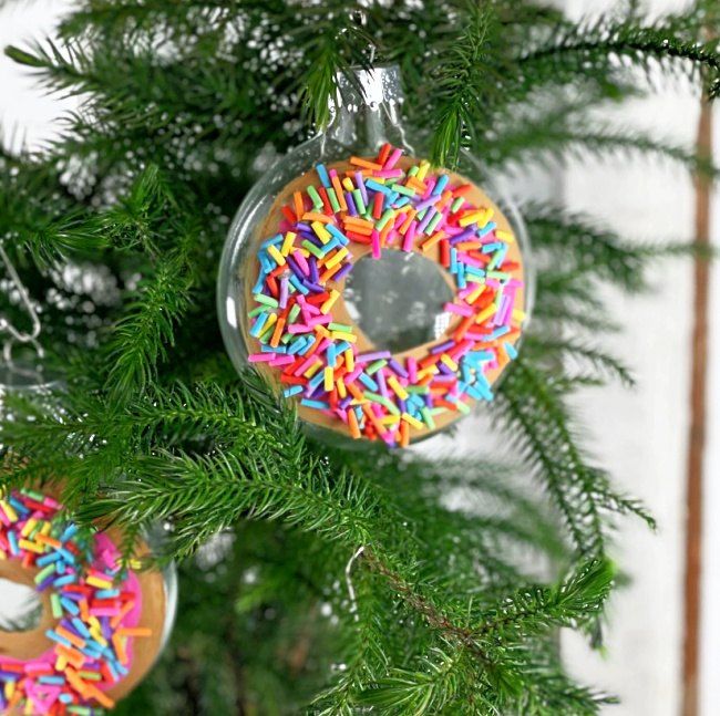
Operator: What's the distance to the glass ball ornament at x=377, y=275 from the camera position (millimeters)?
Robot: 367 mm.
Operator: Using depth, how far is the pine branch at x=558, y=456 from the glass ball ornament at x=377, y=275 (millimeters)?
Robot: 78 mm.
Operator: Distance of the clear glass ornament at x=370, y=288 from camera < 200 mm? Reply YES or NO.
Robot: NO.
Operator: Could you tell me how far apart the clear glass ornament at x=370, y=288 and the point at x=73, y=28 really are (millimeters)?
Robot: 105 mm.
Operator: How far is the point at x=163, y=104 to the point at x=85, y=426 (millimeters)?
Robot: 101 mm.
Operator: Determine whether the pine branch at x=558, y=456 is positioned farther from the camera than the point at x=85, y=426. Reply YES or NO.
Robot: YES.
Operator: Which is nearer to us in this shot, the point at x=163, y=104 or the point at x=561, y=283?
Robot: The point at x=163, y=104.
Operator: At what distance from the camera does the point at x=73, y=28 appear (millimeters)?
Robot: 371 mm.
